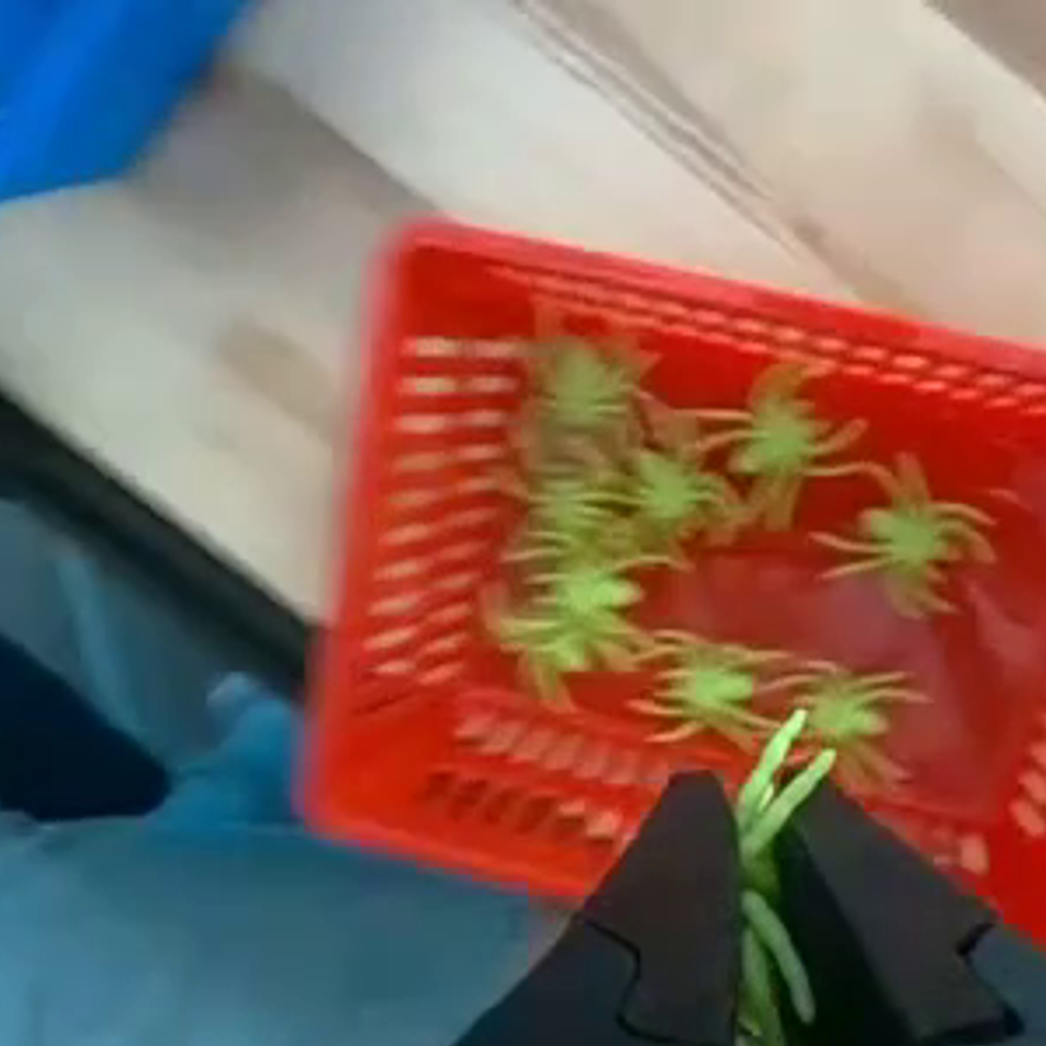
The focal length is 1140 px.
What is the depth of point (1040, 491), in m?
0.24
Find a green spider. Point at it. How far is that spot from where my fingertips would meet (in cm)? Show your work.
Where the fingertips would meet: at (771, 824), depth: about 10.9 cm
Green spider: at (785, 442), depth: about 24.0 cm
Ahead = object depth - fingertip depth = 24.0 - 10.9 = 13.1 cm
Right of the fingertips: about 1.6 cm
Down from the fingertips: about -5.8 cm
Distance = sqrt(ahead^2 + right^2 + down^2) = sqrt(13.1^2 + 1.6^2 + (-5.8)^2) = 14.4 cm
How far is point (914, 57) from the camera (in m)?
0.22
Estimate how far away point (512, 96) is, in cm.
23.3
